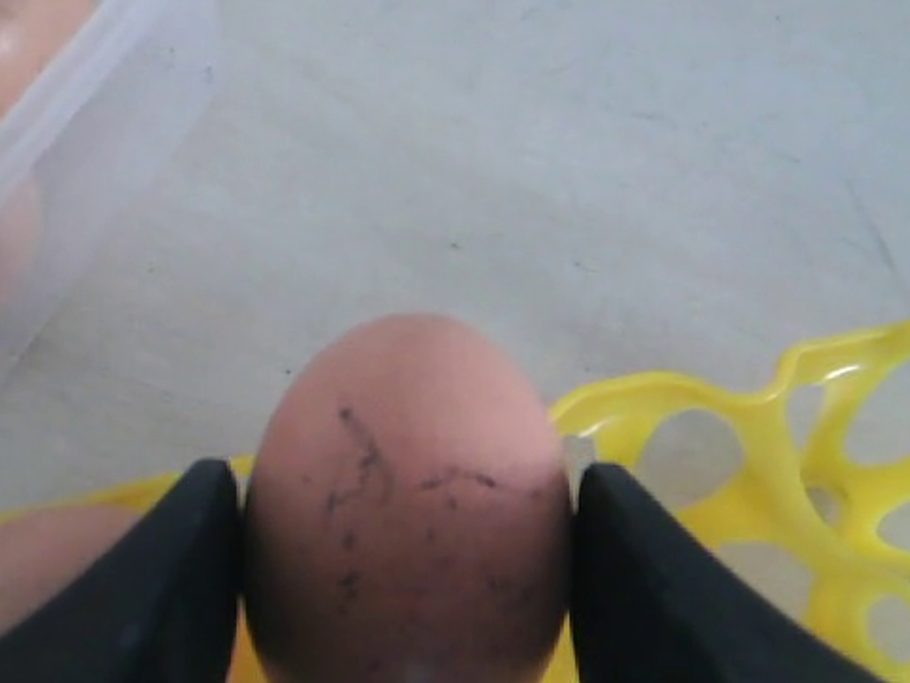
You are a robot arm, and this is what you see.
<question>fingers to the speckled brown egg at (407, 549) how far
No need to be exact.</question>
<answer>0.02 m.</answer>
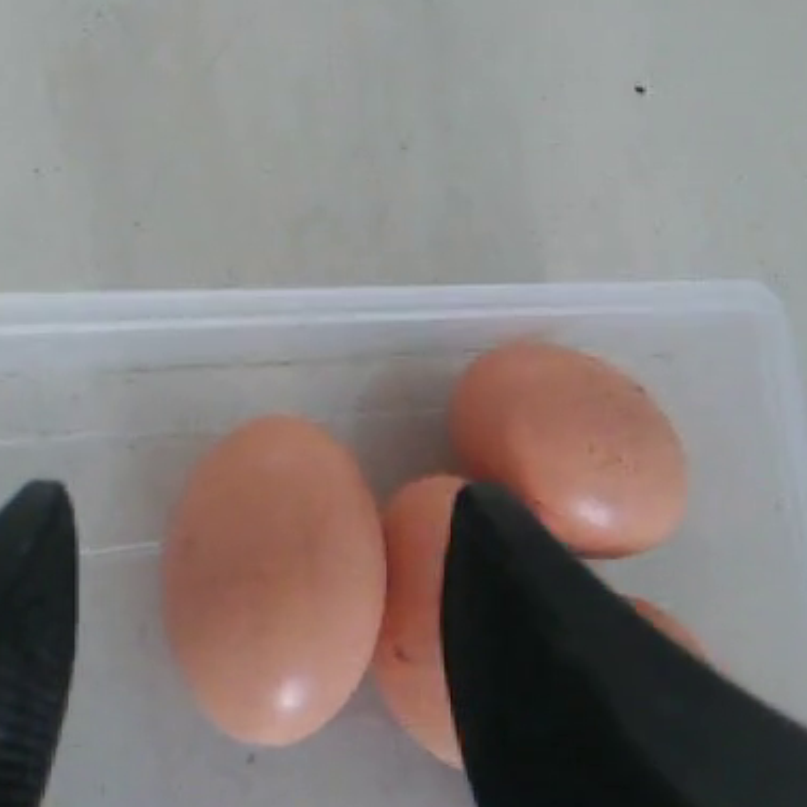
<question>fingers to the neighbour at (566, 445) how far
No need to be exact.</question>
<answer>0.11 m.</answer>
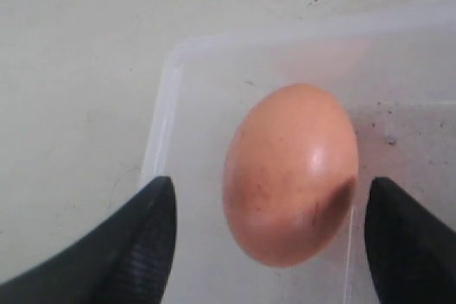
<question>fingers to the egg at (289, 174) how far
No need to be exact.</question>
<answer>0.01 m.</answer>
